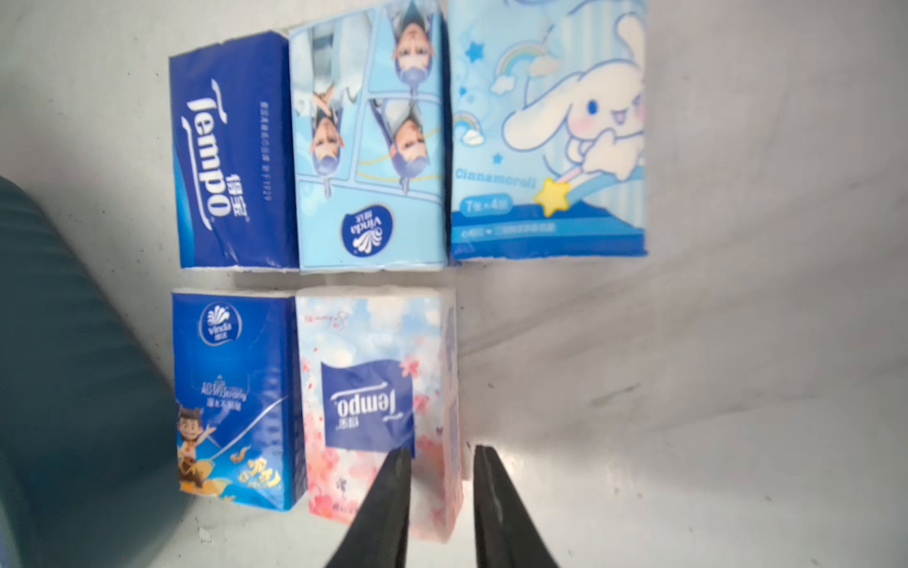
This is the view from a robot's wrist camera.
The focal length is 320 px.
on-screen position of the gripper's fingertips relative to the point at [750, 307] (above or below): below
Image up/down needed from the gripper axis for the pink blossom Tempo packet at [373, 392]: up
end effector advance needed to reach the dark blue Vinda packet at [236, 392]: 0.023 m
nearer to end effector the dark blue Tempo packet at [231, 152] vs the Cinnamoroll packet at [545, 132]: the Cinnamoroll packet
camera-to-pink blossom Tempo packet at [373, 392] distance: 0.101 m
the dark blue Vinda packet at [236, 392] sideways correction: left 0.074 m
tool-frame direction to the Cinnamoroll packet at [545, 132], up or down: up
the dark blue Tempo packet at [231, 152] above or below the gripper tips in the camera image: above
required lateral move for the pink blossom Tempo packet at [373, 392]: left
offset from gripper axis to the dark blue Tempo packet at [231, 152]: left 0.071 m, up 0.077 m
